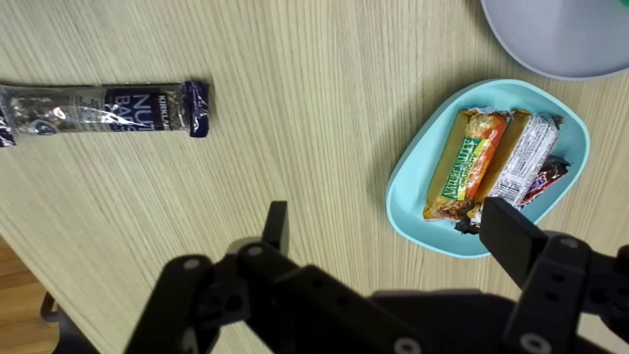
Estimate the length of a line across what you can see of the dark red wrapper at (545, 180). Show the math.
Real size ≈ 5.7 cm
Edge pixels: (527, 204), (563, 159)
Apparent size = √((563 − 527)² + (204 − 159)²) = 58 px
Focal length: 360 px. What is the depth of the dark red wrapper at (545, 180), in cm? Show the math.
Distance from the camera = focal length × real size ÷ apparent size = 360 × 5.7 ÷ 58 = 35.4 cm
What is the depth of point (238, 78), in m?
0.295
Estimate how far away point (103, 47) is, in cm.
26.8
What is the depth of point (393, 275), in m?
0.445
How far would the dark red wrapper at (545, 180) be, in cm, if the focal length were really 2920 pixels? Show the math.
Distance from the camera = focal length × real size ÷ apparent size = 2920 × 5.7 ÷ 58 = 287.0 cm
